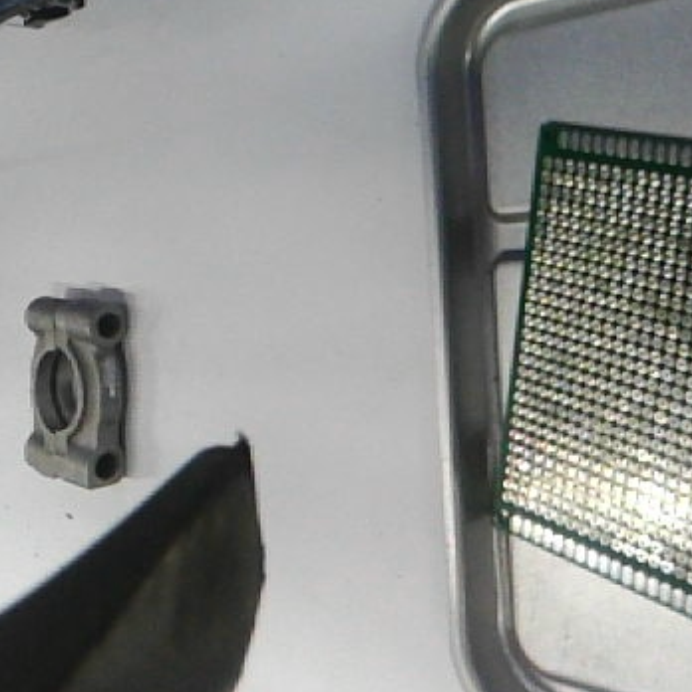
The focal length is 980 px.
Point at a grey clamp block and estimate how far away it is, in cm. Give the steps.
Location: (76, 444)
Edges: (73, 481), (77, 298)
Span in pixels = sqrt((77 - 73)^2 + (481 - 298)^2) = 183 px
Actual span ≈ 5.3 cm
Depth = focal length * actual span / span in pixels = 980 * 5.3 / 183 = 28.4 cm
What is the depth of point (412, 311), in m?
0.21
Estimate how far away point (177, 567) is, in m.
0.09
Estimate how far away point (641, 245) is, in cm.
17.0
